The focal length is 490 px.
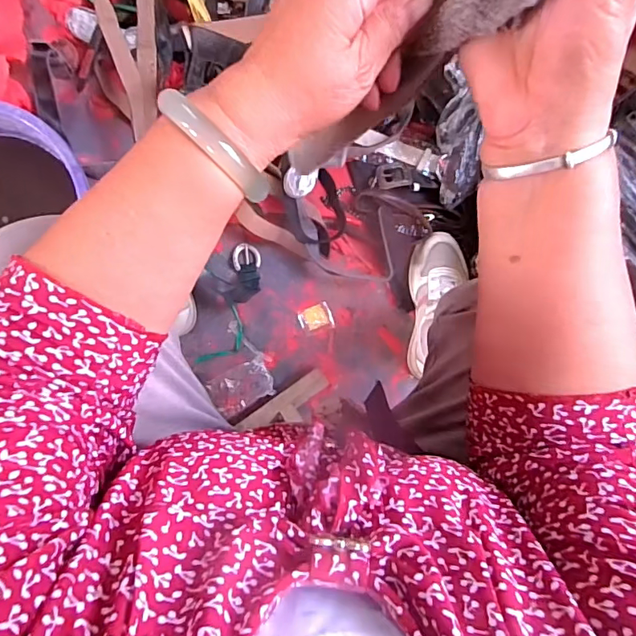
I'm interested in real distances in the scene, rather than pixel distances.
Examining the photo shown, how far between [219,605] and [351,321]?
65.4 centimetres

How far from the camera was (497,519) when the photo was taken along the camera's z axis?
282mm

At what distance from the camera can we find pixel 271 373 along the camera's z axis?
0.824 meters

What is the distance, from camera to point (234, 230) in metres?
0.801

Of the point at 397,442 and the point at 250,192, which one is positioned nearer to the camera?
the point at 250,192

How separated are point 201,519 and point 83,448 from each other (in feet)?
0.250

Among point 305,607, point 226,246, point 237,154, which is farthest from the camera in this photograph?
point 226,246

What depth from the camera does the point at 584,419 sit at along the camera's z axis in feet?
0.959

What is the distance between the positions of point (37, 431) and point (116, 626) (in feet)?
0.336

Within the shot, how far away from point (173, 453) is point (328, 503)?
10.7cm

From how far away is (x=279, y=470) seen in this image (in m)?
0.306

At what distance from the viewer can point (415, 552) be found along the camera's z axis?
23.6cm

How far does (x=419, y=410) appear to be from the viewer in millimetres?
447

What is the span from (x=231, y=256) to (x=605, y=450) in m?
0.631

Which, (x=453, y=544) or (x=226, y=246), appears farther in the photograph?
(x=226, y=246)

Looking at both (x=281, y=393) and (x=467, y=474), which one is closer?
(x=467, y=474)

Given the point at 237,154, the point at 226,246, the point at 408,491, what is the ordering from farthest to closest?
the point at 226,246 → the point at 408,491 → the point at 237,154

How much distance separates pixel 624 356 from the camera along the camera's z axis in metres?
0.289

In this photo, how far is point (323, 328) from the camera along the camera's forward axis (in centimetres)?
83.7

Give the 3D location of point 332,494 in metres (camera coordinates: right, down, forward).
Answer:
(0.008, 0.097, 0.268)

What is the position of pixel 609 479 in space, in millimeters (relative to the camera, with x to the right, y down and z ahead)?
(161, 89, 270)

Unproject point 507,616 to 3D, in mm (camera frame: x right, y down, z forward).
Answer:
(83, 130, 213)

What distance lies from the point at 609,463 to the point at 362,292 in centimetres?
57.6
